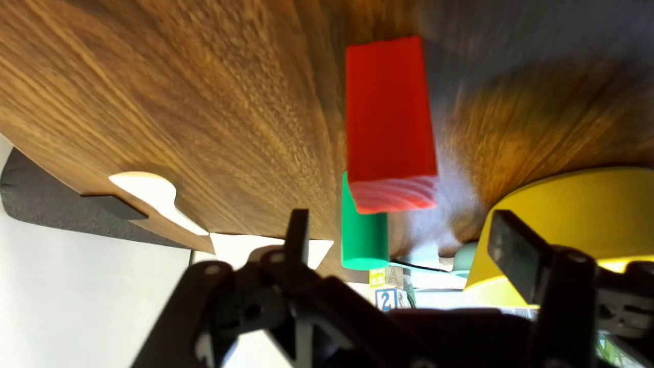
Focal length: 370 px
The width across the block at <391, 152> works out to 2.8 centimetres.
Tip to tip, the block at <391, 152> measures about 6.4 centimetres.
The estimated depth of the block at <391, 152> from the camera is 12.2 centimetres.
